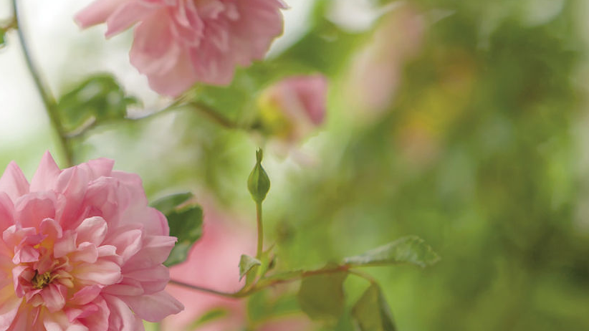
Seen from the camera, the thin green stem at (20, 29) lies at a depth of 291 mm.
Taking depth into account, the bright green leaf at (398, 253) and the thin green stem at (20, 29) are 108 mm apart.
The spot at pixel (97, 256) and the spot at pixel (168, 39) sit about 62 mm from each other.
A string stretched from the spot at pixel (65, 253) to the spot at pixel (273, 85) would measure 126 mm.
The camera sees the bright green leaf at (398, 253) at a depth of 264 mm.
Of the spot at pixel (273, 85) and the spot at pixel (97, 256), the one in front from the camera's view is the spot at pixel (97, 256).
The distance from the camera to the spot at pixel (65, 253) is 243 mm.
